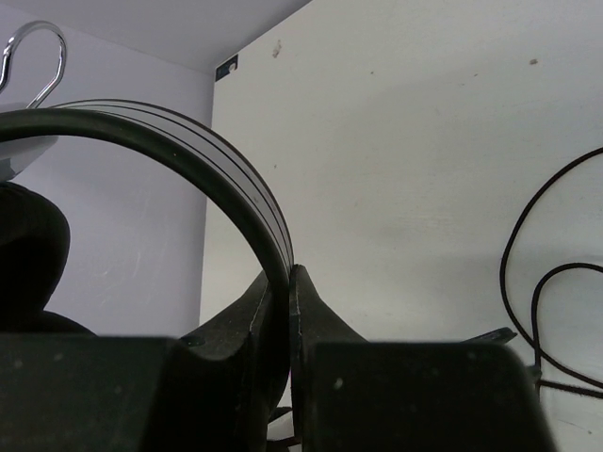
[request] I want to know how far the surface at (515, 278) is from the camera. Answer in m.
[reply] 0.348 m
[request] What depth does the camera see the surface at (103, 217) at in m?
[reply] 0.779 m
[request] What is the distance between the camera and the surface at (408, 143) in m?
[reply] 0.451 m
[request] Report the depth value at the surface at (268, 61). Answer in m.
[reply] 0.711 m
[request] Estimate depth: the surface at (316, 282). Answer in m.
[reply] 0.569 m
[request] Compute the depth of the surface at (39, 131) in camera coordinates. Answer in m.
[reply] 0.101 m
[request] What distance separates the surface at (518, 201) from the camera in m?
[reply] 0.350 m
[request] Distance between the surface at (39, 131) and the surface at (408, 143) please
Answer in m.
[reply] 0.413 m
